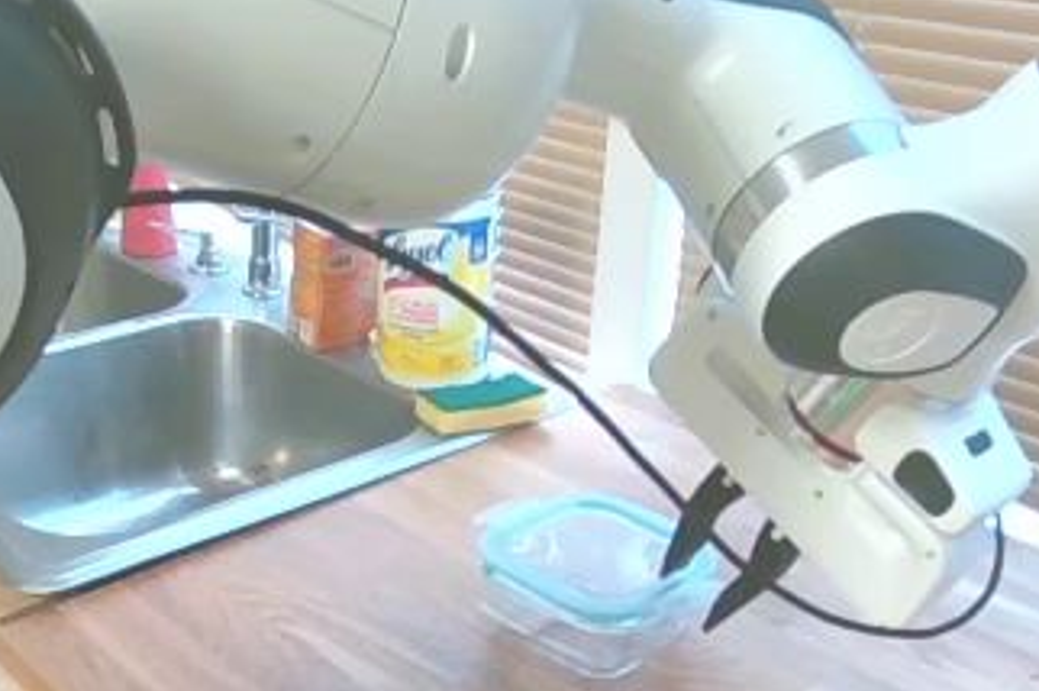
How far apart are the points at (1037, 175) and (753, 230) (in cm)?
10.6
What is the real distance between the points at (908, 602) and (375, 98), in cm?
41.1
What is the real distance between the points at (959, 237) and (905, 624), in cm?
22.2
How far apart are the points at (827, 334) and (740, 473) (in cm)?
19.9
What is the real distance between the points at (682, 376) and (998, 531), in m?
0.178
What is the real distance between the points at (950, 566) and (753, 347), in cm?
14.6
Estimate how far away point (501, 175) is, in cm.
37.8
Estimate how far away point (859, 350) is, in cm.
50.1
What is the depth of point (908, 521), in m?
0.607
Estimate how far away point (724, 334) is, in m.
0.665
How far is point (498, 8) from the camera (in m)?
0.342
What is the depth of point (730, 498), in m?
0.703
